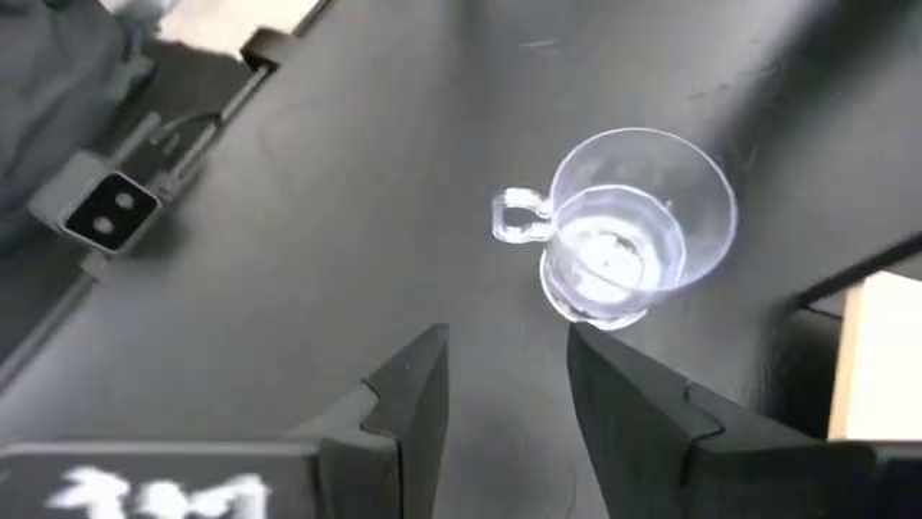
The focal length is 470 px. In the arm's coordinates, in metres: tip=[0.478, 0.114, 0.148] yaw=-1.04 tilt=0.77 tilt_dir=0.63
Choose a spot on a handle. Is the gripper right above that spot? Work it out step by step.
Handle: at (516, 199)
Where the gripper would land: (511, 407)
Error right in the picture ≈ 0.005 m
Error up in the picture ≈ 0.075 m
Picture right, in the arm's axes = (cos(yaw), sin(yaw)) = (cos(-1.04), sin(-1.04)) = (0.506, -0.862)
Picture up, in the arm's axes = (-sin(yaw), cos(yaw)) = (0.862, 0.506)
Move = error right × picture right + error up × picture up = 0.005 × (0.506, -0.862) + 0.075 × (0.862, 0.506) = (0.067, 0.034) m
Target = tip + move = (0.478, 0.114) + (0.067, 0.034) = (0.545, 0.148) m
Distance to move = √(0.067² + 0.034²) = 0.075 m
Lined up (within 0.02 m)? 0.075 ≥ 0.02, so no
